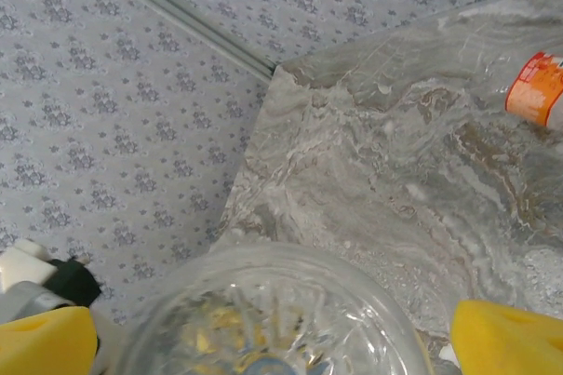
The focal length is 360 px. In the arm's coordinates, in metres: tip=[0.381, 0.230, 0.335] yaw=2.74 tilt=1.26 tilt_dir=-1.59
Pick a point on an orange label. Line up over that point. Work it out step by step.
Orange label: at (538, 89)
Where the gripper would land: right of the picture
Error right in the picture ≈ 0.073 m, after correcting for the viewing angle (in raw pixels, the point is left of the landing spot)
Error up in the picture ≈ 0.227 m
Picture right, in the arm's axes = (cos(yaw), sin(yaw)) = (cos(2.74), sin(2.74)) = (-0.920, 0.391)
Picture up, in the arm's axes = (-sin(yaw), cos(yaw)) = (-0.391, -0.920)
Move = error right × picture right + error up × picture up = 0.073 × (-0.920, 0.391) + 0.227 × (-0.391, -0.920) = (-0.156, -0.180) m
New position = tip + move = (0.381, 0.230) + (-0.156, -0.180) = (0.225, 0.050) m
Distance to move = √((-0.156)² + (-0.180)²) = 0.238 m
Lined up to begin with (within 0.02 m)? 0.238 ≥ 0.02, so no
